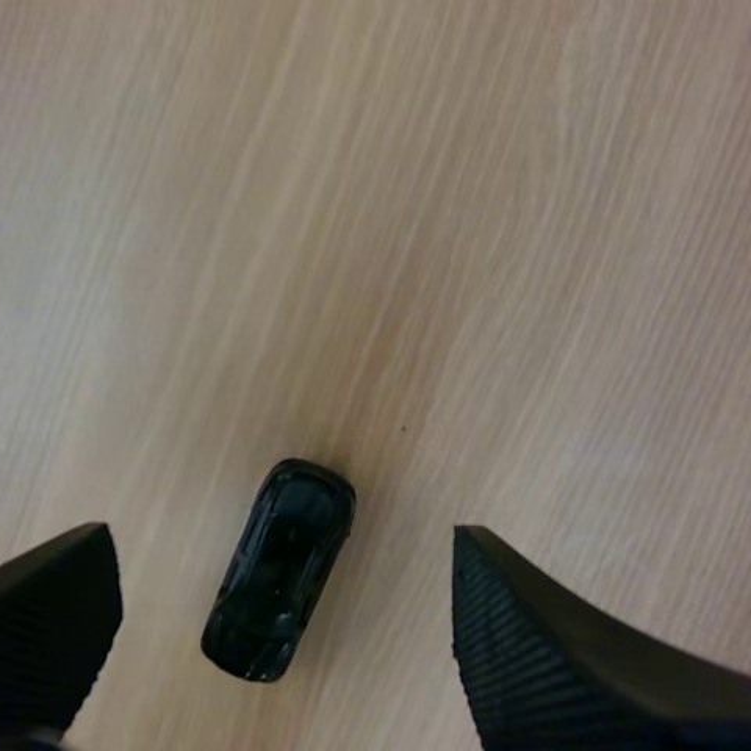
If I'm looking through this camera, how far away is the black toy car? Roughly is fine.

roughly 7 inches

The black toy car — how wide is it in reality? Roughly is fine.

roughly 1 inch

